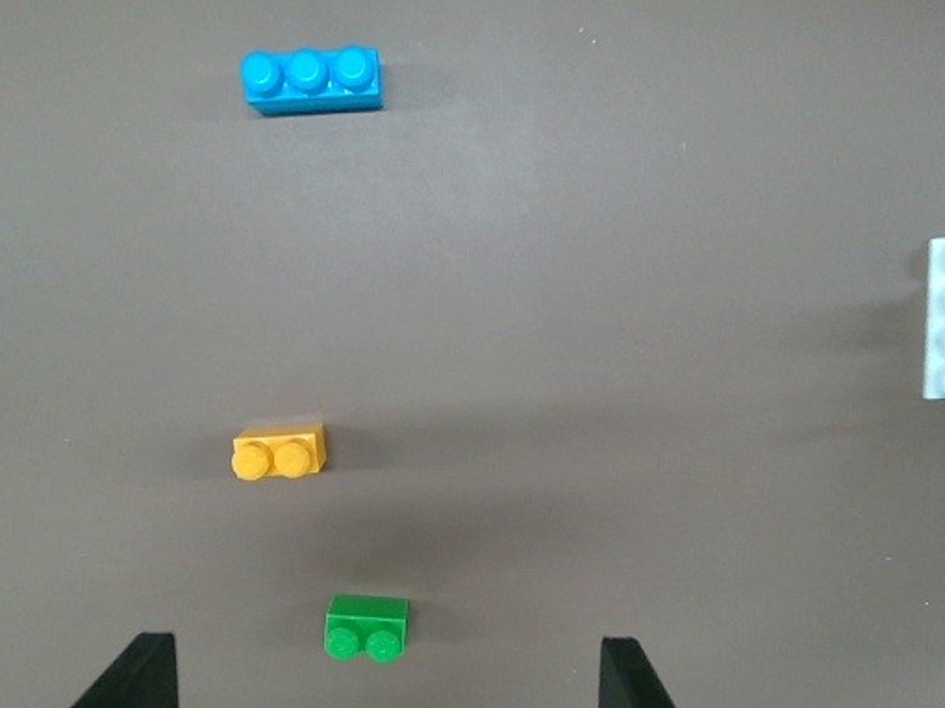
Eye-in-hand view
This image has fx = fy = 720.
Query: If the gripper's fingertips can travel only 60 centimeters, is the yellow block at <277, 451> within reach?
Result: yes
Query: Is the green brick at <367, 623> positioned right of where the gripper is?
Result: no
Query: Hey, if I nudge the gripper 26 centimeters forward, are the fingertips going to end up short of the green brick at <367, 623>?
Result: yes
